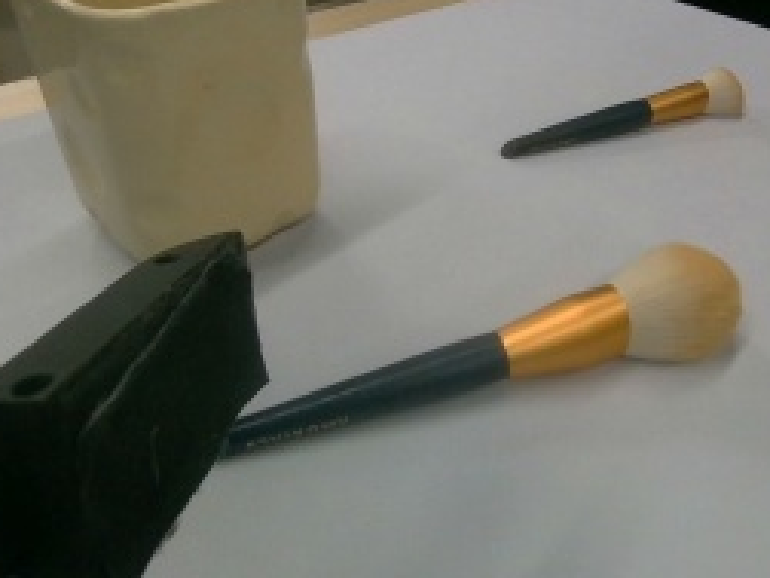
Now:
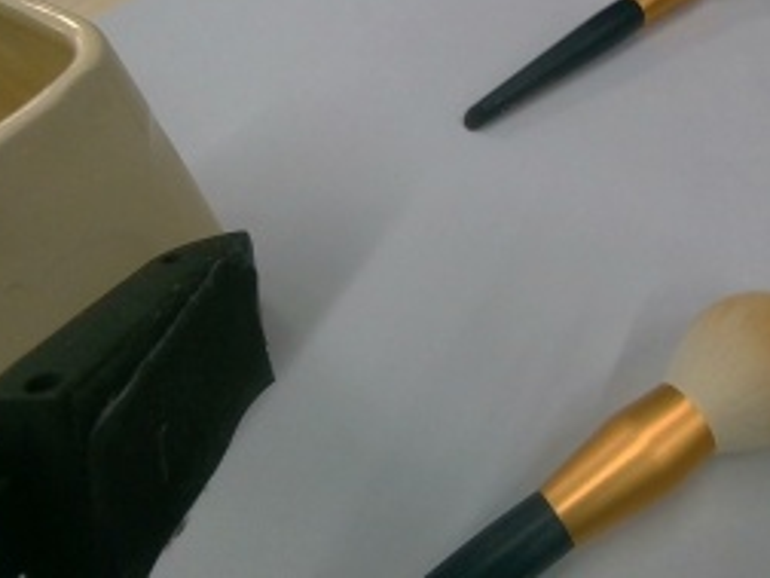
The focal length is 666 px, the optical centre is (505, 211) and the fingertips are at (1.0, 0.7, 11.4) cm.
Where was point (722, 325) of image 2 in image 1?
[656, 256]
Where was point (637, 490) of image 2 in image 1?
[564, 346]
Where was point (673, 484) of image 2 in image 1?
[596, 364]
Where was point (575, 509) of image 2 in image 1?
[517, 344]
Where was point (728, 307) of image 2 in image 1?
[663, 248]
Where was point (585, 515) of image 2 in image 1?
[523, 351]
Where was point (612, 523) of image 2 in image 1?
[542, 374]
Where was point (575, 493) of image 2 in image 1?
[520, 333]
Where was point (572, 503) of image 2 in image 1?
[516, 339]
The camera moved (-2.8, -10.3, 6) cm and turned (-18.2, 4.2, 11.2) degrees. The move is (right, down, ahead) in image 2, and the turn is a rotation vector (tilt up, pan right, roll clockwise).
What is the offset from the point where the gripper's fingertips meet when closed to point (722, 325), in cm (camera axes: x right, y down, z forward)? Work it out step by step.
Match in image 1: (656, 256)
Lens distortion: small
Corrected for the turn = (656, 256) rotated by (18.2, -4.2, -11.2) degrees = (595, 16)
Disparity in y = 16 − 325 = -309 px
Pixels from centre = 16 − 211 = -195 px
Depth = (focal length × move down − pixels from centre × move ahead) ÷ disparity = (666 × (-10.3) − (-195) × 6) ÷ (-309) = (-6859.8 − (-1170)) ÷ (-309) = -5689.8 ÷ (-309) = 18.4 cm
Right of the camera = (x − centre x) × depth ÷ focal length = (722 − 505) × 18.4 ÷ 666 = 6.0 cm
Down from the camera = (y − centre y) × depth ÷ focal length = (325 − 211) × 18.4 ÷ 666 = 3.1 cm
From the fingertips = (right, down, depth) − fingertips = (6.0, 3.1, 18.4) − (1.0, 0.7, 11.4) = (5.0, 2.4, 7.0) cm
Between the fingers? no
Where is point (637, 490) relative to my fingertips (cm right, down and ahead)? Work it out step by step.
Match in image 1: (564, 346)
Lens distortion: small
Corrected for the turn = (564, 346) rotated by (18.2, -4.2, -11.2) degrees = (519, 124)
Disparity in y = 124 − 490 = -366 px
Pixels from centre = 124 − 211 = -87 px
Depth = (focal length × move down − pixels from centre × move ahead) ÷ disparity = (666 × (-10.3) − (-87) × 6) ÷ (-366) = (-6859.8 − (-522)) ÷ (-366) = -6337.8 ÷ (-366) = 17.3 cm
Right of the camera = (x − centre x) × depth ÷ focal length = (637 − 505) × 17.3 ÷ 666 = 3.4 cm
Down from the camera = (y − centre y) × depth ÷ focal length = (490 − 211) × 17.3 ÷ 666 = 7.2 cm
From the fingertips = (right, down, depth) − fingertips = (3.4, 7.2, 17.3) − (1.0, 0.7, 11.4) = (2.4, 6.5, 5.9) cm
Between the fingers? no
